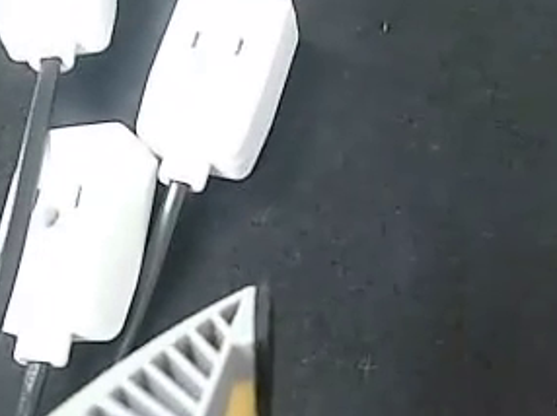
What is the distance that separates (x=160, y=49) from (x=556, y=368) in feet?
0.411

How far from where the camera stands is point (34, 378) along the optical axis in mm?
203

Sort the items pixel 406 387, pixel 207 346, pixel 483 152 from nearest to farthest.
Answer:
1. pixel 207 346
2. pixel 406 387
3. pixel 483 152

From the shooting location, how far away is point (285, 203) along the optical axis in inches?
8.93

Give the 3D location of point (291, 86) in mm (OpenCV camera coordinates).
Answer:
(3, -33, 242)

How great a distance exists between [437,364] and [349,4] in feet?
0.348

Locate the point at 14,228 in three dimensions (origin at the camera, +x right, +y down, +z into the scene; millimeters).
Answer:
(-63, 5, 216)

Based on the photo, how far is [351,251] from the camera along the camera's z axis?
0.721ft

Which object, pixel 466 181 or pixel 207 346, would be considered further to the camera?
pixel 466 181

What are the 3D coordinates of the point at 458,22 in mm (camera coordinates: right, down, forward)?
(51, -52, 245)

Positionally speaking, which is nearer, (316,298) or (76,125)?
(316,298)

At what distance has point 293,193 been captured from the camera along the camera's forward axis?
0.747ft

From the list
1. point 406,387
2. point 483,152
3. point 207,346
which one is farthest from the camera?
point 483,152

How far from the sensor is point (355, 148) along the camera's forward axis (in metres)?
0.232

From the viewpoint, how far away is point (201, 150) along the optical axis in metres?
0.220

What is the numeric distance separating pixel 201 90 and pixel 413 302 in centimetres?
7.4

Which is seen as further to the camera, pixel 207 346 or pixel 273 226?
pixel 273 226

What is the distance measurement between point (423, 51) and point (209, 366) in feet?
0.501

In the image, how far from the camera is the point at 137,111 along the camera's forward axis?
0.797ft

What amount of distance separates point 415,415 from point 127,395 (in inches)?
4.38

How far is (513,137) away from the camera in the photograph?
229 mm

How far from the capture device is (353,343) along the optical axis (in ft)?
0.690

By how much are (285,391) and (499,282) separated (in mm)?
57
